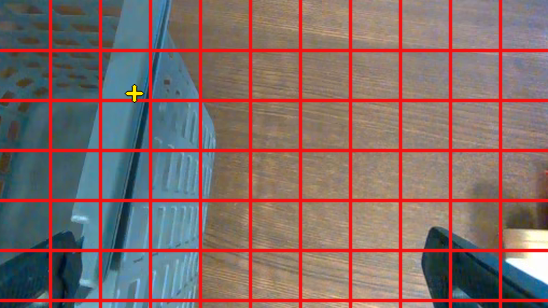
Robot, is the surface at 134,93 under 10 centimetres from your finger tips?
yes

